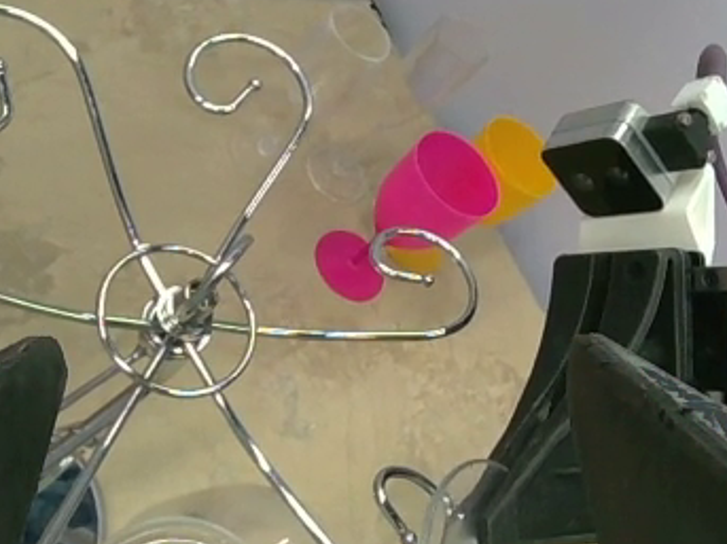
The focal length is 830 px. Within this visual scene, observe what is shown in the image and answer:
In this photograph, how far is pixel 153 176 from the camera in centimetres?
70.4

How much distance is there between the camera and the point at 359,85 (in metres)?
0.69

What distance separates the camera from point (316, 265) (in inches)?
29.95

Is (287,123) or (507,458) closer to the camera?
(507,458)

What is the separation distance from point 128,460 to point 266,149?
335 millimetres

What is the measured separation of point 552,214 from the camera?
0.92 m

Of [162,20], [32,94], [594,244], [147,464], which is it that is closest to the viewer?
[594,244]

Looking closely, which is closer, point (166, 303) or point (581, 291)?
point (166, 303)

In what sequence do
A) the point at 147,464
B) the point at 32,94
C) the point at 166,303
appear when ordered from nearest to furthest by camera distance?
1. the point at 166,303
2. the point at 147,464
3. the point at 32,94

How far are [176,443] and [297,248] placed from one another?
0.729 feet

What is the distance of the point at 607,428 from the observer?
0.12m

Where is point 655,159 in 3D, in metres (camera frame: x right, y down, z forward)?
(0.113, -0.044, 0.318)

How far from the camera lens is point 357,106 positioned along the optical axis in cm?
89.8

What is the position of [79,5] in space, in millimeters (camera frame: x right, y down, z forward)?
(-264, -248, 746)

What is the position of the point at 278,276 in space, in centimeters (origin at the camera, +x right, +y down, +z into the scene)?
(-7.5, 0.3, 73.1)

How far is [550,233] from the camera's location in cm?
92.7

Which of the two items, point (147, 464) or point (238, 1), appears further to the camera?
point (238, 1)

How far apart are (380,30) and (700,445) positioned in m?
0.63

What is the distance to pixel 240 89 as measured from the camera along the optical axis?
81.2 centimetres

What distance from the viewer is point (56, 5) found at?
0.73 meters

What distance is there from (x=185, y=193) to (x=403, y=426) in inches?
10.96

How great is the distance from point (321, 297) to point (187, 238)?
5.19 inches

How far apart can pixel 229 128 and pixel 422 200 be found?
233mm
